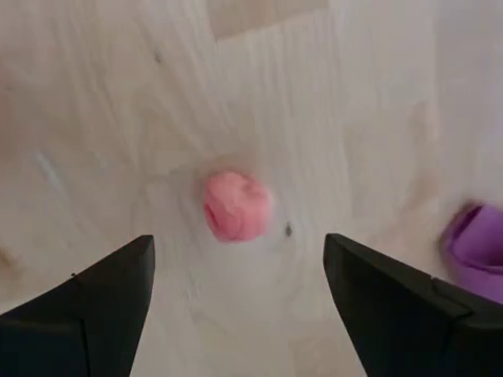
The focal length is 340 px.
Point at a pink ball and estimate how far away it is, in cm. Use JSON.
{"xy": [238, 198], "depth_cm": 13.7}
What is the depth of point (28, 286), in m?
0.155
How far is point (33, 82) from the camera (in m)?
0.126
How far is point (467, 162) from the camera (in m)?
0.171
